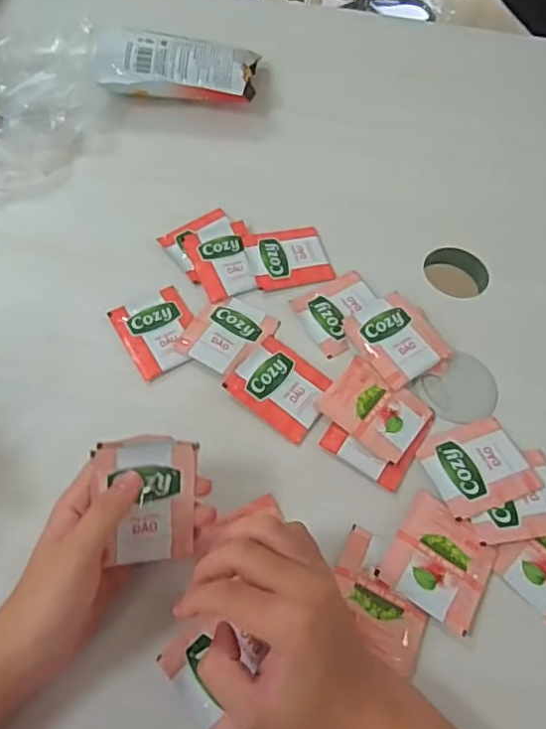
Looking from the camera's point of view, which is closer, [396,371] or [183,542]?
[183,542]

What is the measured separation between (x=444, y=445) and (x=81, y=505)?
274 mm

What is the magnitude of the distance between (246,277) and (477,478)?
0.826 feet

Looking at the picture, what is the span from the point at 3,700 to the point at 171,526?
12.9 centimetres

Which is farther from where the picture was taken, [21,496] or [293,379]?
[293,379]

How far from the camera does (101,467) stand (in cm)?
34.6

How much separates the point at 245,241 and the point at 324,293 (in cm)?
9.1

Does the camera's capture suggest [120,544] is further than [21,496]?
No

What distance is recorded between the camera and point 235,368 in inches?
18.21

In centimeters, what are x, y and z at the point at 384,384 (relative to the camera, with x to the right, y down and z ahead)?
(9.0, 1.6, 46.9)

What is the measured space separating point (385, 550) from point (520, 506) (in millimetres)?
107

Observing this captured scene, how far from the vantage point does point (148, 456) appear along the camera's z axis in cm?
35.5

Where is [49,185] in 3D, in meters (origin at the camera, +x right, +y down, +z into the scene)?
(-0.231, -0.185, 0.555)

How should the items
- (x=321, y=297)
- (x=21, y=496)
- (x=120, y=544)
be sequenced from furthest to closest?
(x=321, y=297) → (x=21, y=496) → (x=120, y=544)

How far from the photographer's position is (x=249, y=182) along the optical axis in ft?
1.98

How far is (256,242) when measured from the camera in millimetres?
532

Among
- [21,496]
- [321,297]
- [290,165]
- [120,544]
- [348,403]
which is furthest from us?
[290,165]

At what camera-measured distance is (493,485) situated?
0.44 meters

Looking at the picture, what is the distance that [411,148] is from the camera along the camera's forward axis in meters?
0.64

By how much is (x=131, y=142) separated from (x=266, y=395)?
0.33 m

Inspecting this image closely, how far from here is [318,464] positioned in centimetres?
43.7

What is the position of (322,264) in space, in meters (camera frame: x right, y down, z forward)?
(0.045, -0.095, 0.531)

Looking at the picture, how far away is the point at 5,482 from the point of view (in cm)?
40.8
